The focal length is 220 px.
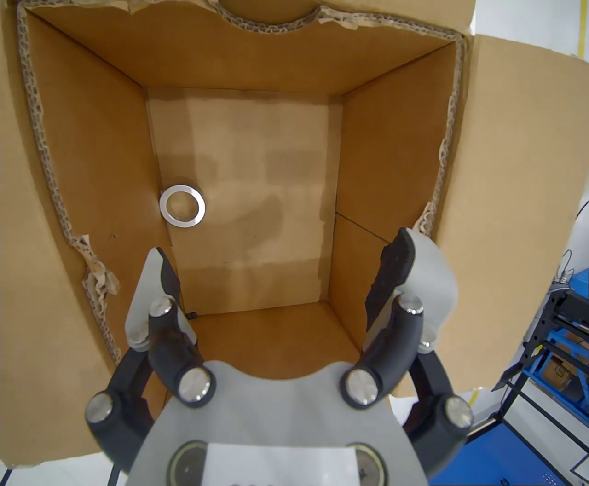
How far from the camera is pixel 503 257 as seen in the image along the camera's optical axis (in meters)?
0.164

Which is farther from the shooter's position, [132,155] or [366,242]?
[366,242]

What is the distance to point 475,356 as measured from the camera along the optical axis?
199mm

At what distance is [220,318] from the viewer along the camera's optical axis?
323mm

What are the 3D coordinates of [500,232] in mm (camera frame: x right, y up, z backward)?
(169, 2, -157)

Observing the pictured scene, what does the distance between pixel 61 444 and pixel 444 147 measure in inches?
14.65

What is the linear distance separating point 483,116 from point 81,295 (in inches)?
10.75

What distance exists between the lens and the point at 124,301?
0.164 m

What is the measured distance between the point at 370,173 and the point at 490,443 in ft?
12.026

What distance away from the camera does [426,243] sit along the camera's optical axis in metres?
0.096

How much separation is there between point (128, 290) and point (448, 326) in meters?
0.271

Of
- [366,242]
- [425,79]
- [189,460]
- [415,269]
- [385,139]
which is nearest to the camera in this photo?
[189,460]

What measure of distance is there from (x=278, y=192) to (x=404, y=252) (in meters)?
0.206

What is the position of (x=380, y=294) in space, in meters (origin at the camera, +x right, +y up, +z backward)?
(0.043, -0.027, -0.096)

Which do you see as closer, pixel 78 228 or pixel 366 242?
pixel 78 228

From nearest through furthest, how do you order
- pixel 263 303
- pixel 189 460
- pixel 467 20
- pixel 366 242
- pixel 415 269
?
pixel 189 460 < pixel 415 269 < pixel 467 20 < pixel 366 242 < pixel 263 303

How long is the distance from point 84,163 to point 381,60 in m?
0.211

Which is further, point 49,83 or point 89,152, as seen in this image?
point 89,152

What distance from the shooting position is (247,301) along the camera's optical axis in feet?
1.088

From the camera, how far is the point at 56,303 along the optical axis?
119mm

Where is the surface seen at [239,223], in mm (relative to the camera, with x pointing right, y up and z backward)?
(-56, 14, -285)

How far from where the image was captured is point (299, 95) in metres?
0.243

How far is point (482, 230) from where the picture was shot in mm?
156
